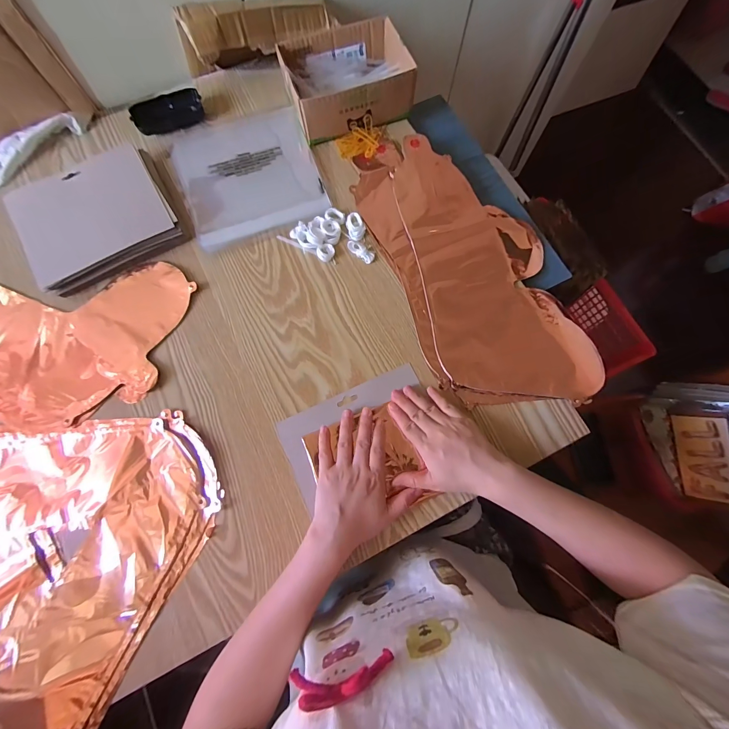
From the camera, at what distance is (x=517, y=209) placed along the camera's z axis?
52.8 centimetres

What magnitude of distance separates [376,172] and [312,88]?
0.17 metres

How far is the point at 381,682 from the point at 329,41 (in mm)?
787

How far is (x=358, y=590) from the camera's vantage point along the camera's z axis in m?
0.40

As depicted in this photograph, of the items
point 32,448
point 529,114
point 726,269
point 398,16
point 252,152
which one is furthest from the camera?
point 726,269

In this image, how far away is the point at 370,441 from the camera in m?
0.41

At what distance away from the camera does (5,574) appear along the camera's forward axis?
1.231 ft

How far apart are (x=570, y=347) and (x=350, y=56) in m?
0.58

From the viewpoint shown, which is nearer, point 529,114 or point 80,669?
point 80,669

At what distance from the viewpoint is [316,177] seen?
1.703 feet

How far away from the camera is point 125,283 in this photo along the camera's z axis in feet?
1.58

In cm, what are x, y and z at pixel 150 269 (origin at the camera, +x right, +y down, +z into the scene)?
(-31.4, -13.9, 48.5)

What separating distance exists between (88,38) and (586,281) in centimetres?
98.8

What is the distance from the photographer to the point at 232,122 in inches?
21.81

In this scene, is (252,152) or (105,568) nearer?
(105,568)

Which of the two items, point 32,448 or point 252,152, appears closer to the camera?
point 32,448

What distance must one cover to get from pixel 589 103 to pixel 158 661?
2565mm

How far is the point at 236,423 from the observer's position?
16.95 inches

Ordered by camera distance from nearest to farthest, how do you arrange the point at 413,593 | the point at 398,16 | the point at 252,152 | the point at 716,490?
1. the point at 413,593
2. the point at 252,152
3. the point at 716,490
4. the point at 398,16

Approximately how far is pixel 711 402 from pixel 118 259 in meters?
1.00

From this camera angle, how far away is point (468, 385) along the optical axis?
0.44 metres

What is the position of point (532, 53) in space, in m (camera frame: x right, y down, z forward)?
(0.422, -0.783, 0.831)

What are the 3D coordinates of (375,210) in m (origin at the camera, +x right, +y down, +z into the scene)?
(0.017, -0.233, 0.501)
